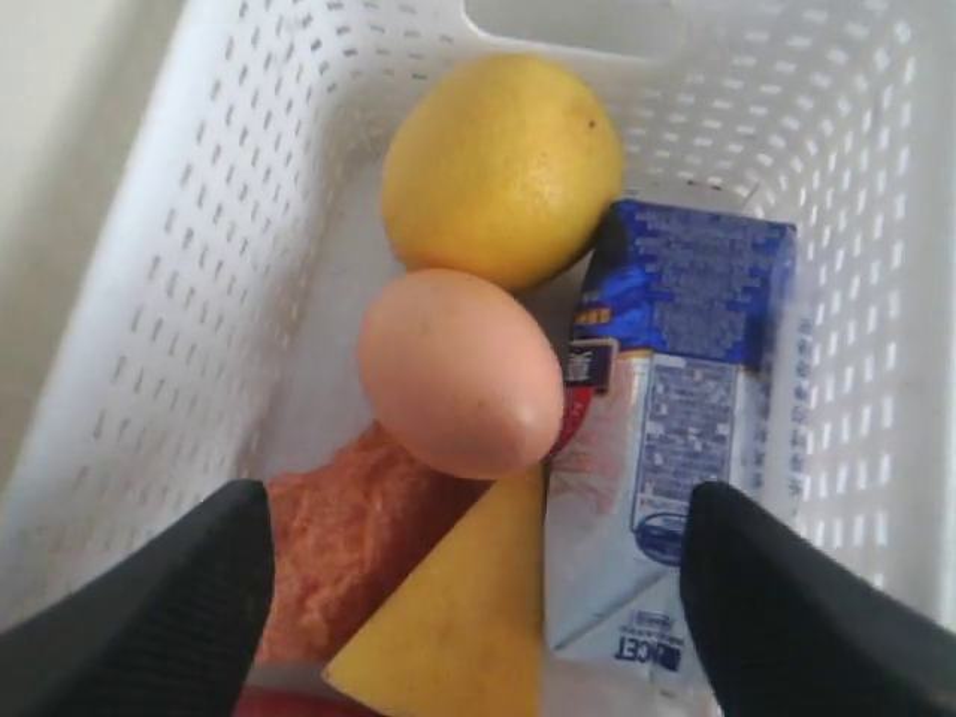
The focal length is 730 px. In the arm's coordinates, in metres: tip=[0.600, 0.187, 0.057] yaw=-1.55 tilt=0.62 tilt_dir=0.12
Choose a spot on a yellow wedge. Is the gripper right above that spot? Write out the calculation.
Yellow wedge: at (454, 613)
Going straight down, the gripper lands at: (491, 532)
Error right in the image ≈ -0.007 m
Error up in the image ≈ -0.017 m
Image right, in the arm's axes = (cos(yaw), sin(yaw)) = (cos(-1.55), sin(-1.55)) = (0.021, -1.000)
Image up, in the arm's axes = (-sin(yaw), cos(yaw)) = (1.000, 0.021)
Move = error right × image right + error up × image up = -0.007 × (0.021, -1.000) + (-0.017) × (1.000, 0.021) = (-0.017, 0.007) m
Goal = tip + move = (0.600, 0.187) + (-0.017, 0.007) = (0.583, 0.194) m
Distance to move = √((-0.017)² + 0.007²) = 0.018 m
Lined up (within 0.02 m)? 0.018 < 0.02, so yes
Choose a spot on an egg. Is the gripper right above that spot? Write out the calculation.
Egg: at (460, 372)
Going straight down, the gripper lands at: (491, 532)
Error right in the image ≈ -0.006 m
Error up in the image ≈ 0.034 m
Image right, in the arm's axes = (cos(yaw), sin(yaw)) = (cos(-1.55), sin(-1.55)) = (0.021, -1.000)
Image up, in the arm's axes = (-sin(yaw), cos(yaw)) = (1.000, 0.021)
Move = error right × image right + error up × image up = -0.006 × (0.021, -1.000) + 0.034 × (1.000, 0.021) = (0.034, 0.007) m
Goal = tip + move = (0.600, 0.187) + (0.034, 0.007) = (0.634, 0.194) m
Distance to move = √(0.034² + 0.007²) = 0.035 m
Lined up (within 0.02 m)? 0.035 ≥ 0.02, so no
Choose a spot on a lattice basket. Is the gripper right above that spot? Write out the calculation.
Lattice basket: at (135, 268)
Going straight down, the gripper lands at: (491, 532)
Error right in the image ≈ -0.065 m
Error up in the image ≈ 0.047 m
Image right, in the arm's axes = (cos(yaw), sin(yaw)) = (cos(-1.55), sin(-1.55)) = (0.021, -1.000)
Image up, in the arm's axes = (-sin(yaw), cos(yaw)) = (1.000, 0.021)
Move = error right × image right + error up × image up = -0.065 × (0.021, -1.000) + 0.047 × (1.000, 0.021) = (0.046, 0.066) m
Goal = tip + move = (0.600, 0.187) + (0.046, 0.066) = (0.646, 0.253) m
Distance to move = √(0.046² + 0.066²) = 0.080 m
Lined up (within 0.02 m)? 0.080 ≥ 0.02, so no
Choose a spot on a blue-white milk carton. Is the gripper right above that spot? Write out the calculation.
Blue-white milk carton: at (672, 432)
Going straight down, the gripper lands at: (491, 532)
Error right in the image ≈ 0.039 m
Error up in the image ≈ 0.021 m
Image right, in the arm's axes = (cos(yaw), sin(yaw)) = (cos(-1.55), sin(-1.55)) = (0.021, -1.000)
Image up, in the arm's axes = (-sin(yaw), cos(yaw)) = (1.000, 0.021)
Move = error right × image right + error up × image up = 0.039 × (0.021, -1.000) + 0.021 × (1.000, 0.021) = (0.022, -0.039) m
Goal = tip + move = (0.600, 0.187) + (0.022, -0.039) = (0.622, 0.148) m
Distance to move = √(0.022² + (-0.039)²) = 0.045 m
Lined up (within 0.02 m)? 0.045 ≥ 0.02, so no
